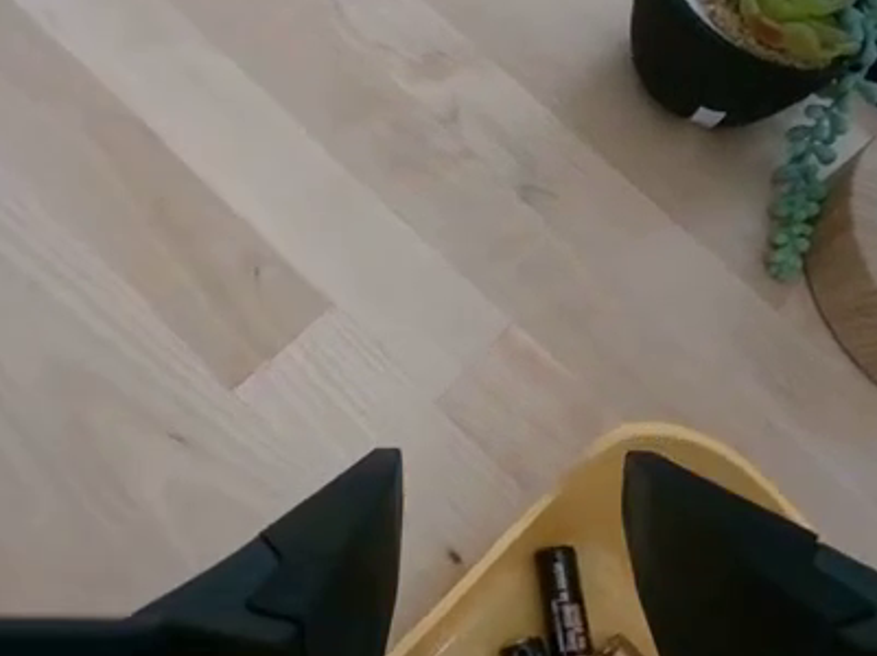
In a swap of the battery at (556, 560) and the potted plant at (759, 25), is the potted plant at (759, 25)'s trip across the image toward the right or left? Left
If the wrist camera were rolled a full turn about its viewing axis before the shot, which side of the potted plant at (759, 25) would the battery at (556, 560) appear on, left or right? Left
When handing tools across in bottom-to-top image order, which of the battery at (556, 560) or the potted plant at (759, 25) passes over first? The battery
